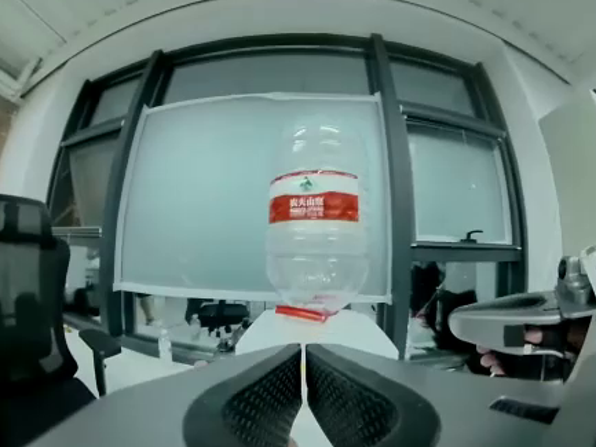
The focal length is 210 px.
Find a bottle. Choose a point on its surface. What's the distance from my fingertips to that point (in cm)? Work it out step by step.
Where the fingertips would meet: at (314, 339), depth ≈ 11.0 cm
Bottle: at (317, 244), depth ≈ 38.4 cm
Forward = object depth - fingertip depth = 38.4 - 11.0 = 27.4 cm
Right of the fingertips ≈ 2.4 cm
Down from the fingertips ≈ -5.2 cm
Total distance = √(forward² + right² + down²) = √(27.4² + 2.4² + (-5.2)²) = 28.0 cm
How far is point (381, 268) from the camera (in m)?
1.02
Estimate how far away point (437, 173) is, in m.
1.03
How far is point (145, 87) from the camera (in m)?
1.05
